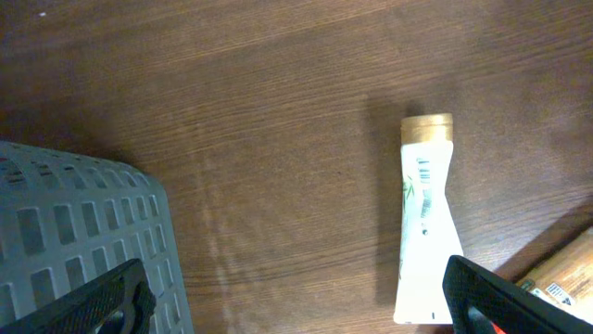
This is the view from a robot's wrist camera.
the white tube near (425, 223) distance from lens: 296 millimeters
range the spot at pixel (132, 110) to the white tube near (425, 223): 362 millimeters
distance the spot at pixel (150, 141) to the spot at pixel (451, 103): 352 millimeters
